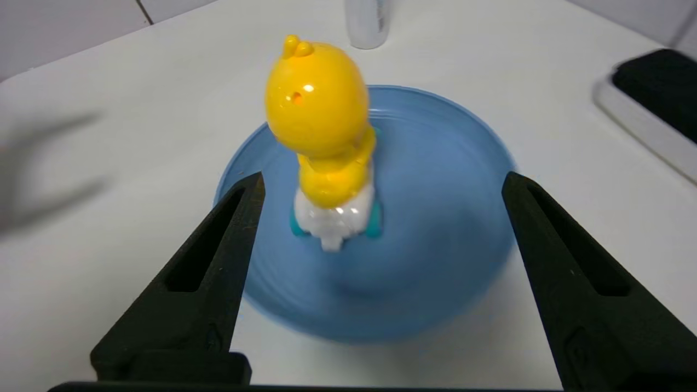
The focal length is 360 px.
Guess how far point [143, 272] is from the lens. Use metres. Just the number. 0.248
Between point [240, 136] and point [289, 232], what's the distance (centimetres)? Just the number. 11.8
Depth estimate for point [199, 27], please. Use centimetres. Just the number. 43.8
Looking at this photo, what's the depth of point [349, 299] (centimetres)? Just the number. 21.7
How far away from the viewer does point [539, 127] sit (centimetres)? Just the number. 28.4
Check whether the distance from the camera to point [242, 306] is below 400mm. yes
